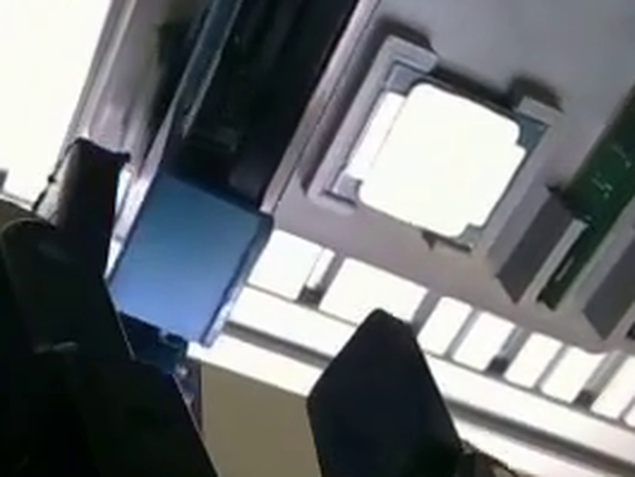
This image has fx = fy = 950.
Does the camera see the spot at pixel (99,197) at a greater distance than the spot at pixel (161,5)? Reply YES or NO.
NO

Quick one: the spot at pixel (511,197) nearer the lens than the spot at pixel (533,413)? Reply YES or NO.
YES

Report the depth value at the spot at pixel (343,157). Report lengths in mm.
The depth of the spot at pixel (343,157) is 303 millimetres.

Give me the range from the camera to the spot at pixel (542,319). Report lengths in mm.
The depth of the spot at pixel (542,319) is 345 millimetres.

What distance is the spot at pixel (463,372) from the camera at in mm?
The image puts the spot at pixel (463,372) at a depth of 363 millimetres.

Can you estimate how far the spot at pixel (161,5) is from the spot at pixel (511,197) in mm?
In the real scene, the spot at pixel (511,197) and the spot at pixel (161,5) are separated by 125 millimetres, point to point.

